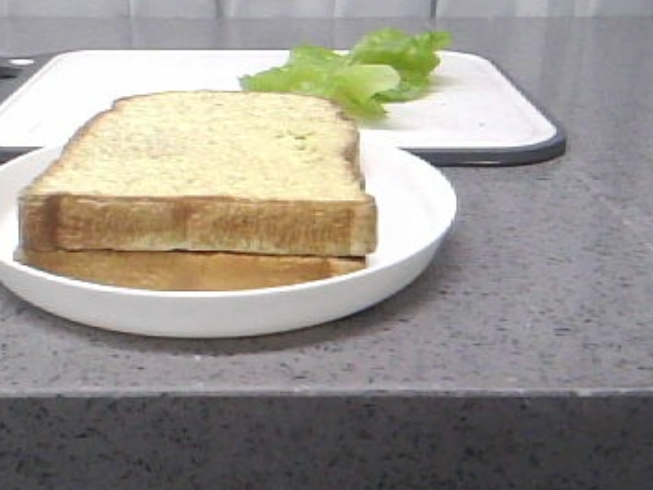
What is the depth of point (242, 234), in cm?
28.9
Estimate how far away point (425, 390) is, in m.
0.261
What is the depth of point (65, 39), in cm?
85.3
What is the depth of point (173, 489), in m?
0.272
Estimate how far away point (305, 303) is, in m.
0.274
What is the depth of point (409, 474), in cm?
27.0
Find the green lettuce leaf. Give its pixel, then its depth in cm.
(397, 64), 53.7 cm
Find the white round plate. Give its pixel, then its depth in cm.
(414, 206), 37.2 cm
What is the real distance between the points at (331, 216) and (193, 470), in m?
0.088
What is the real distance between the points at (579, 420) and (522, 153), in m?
0.208
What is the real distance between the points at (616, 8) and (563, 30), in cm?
5.0
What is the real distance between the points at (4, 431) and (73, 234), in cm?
6.6
